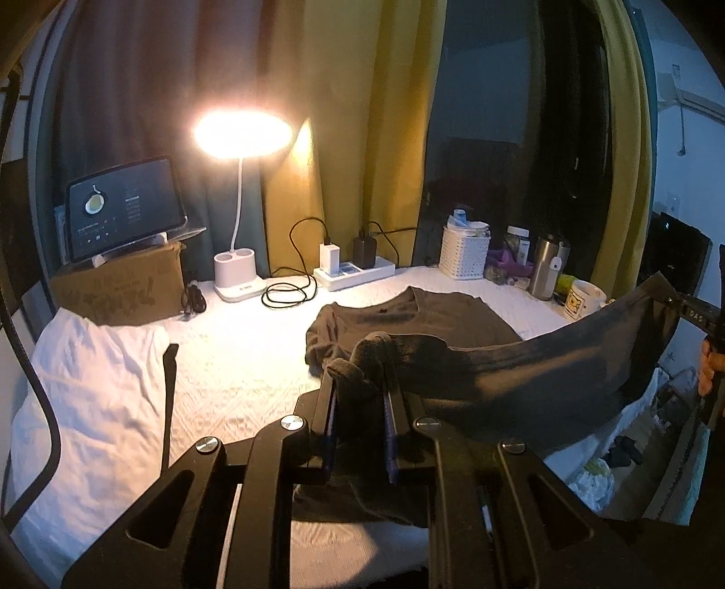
depth at the surface at (308,230) (inches): 22.7
closer to viewer the surface at (235,425) vs the surface at (556,305): surface at (235,425)
the surface at (179,289) distance to camera (inches): 16.8
the surface at (508,325) camera distance (inches): 18.1
